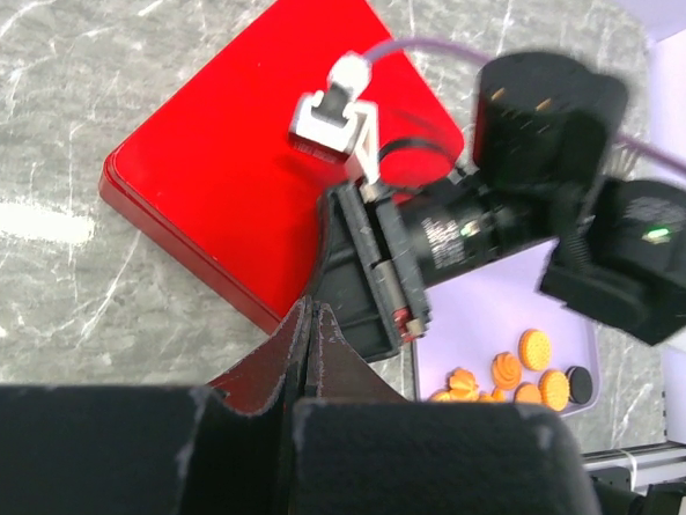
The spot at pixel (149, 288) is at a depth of 32.8 centimeters.
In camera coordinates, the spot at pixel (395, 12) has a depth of 48.7 centimeters.
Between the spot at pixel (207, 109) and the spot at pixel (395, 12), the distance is 29.9 centimeters.
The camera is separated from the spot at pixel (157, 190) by 26.7 centimeters.
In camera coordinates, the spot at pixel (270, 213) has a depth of 30.5 centimeters.
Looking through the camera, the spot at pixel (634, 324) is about 23.8 centimeters away.
